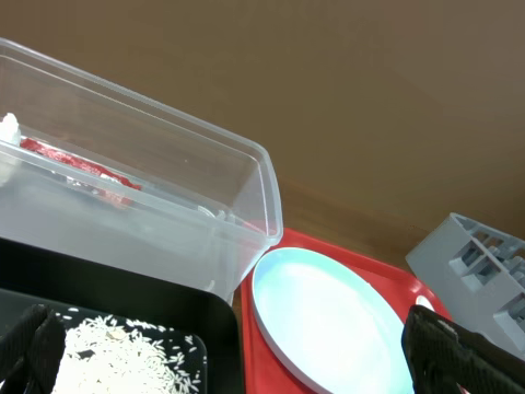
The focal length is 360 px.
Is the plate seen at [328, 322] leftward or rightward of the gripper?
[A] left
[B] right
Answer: B
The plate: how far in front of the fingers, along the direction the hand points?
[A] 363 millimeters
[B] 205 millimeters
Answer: B
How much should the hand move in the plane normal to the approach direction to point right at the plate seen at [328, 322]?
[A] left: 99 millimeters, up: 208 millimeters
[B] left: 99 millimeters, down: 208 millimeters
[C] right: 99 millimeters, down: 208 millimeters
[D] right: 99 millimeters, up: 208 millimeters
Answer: C
